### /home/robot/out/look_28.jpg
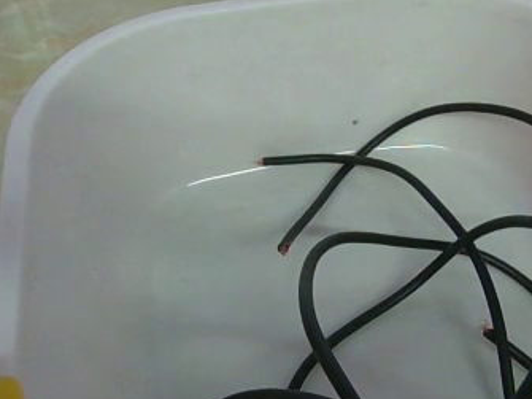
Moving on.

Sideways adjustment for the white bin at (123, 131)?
5.9 centimetres left
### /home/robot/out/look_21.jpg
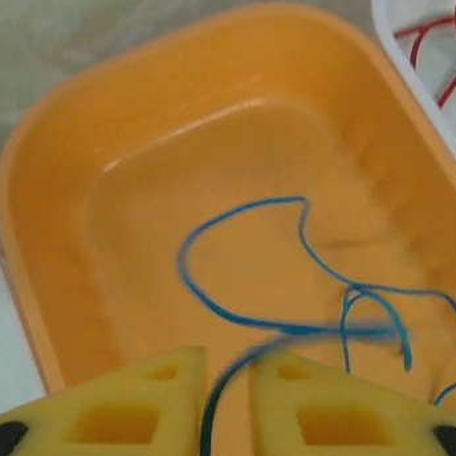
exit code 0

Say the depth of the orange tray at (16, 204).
19.9 centimetres
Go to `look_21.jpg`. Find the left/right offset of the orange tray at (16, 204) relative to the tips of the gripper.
8.1 centimetres left
